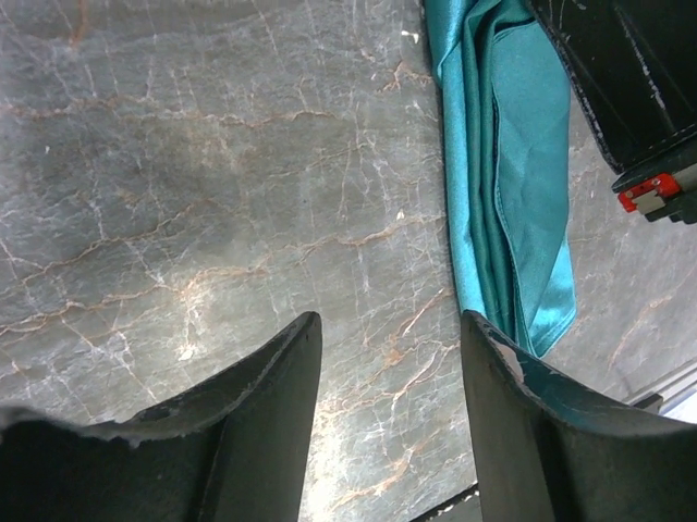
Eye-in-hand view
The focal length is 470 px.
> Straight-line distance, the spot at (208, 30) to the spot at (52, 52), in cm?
4 cm
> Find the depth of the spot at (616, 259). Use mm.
361 mm
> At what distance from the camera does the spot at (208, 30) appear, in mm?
147 mm
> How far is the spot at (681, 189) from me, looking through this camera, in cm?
14 cm
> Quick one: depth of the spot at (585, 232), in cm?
32 cm
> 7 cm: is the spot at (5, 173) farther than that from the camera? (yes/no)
Yes
